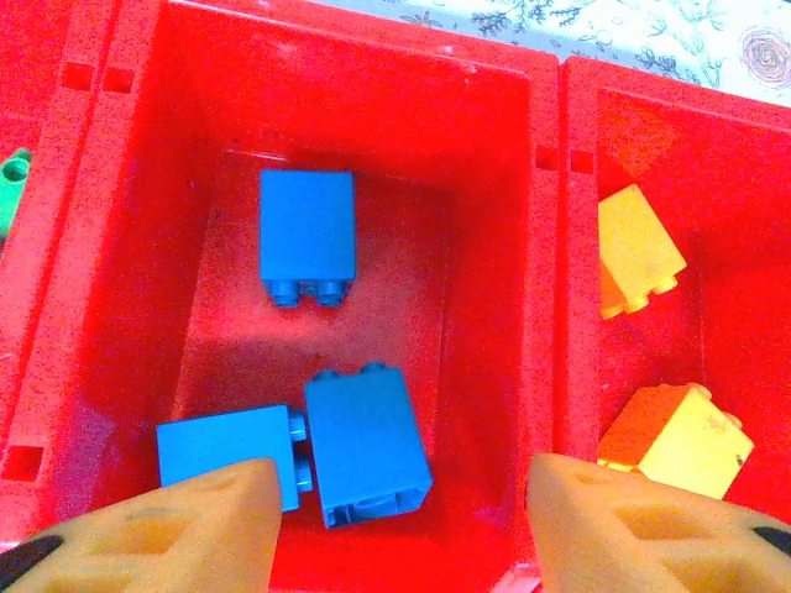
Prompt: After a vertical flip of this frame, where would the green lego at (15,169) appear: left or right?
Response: left

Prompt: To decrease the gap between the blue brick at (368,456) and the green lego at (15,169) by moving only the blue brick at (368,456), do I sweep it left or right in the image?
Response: left

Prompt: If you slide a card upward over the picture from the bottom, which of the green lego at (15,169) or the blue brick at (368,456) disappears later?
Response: the green lego

